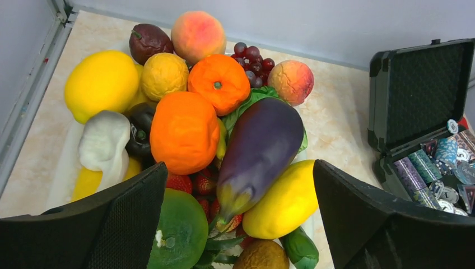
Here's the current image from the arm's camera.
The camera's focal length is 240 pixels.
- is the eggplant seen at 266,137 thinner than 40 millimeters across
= no
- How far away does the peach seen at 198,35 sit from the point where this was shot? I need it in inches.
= 12.4
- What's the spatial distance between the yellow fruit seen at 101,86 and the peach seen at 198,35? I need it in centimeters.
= 13.8
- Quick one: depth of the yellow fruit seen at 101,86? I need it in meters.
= 0.242
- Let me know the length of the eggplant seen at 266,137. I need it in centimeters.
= 12.3
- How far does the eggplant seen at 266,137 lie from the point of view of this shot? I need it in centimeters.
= 23.8
